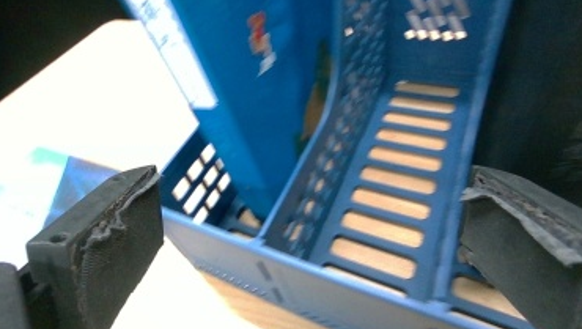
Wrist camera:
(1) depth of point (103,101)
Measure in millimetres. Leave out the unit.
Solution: 446
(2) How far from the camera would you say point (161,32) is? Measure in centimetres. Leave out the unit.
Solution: 15.3
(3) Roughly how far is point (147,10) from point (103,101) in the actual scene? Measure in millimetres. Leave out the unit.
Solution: 354
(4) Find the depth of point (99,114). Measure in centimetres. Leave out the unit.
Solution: 42.8
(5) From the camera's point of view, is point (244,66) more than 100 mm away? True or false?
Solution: true
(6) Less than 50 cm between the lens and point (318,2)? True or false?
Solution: true
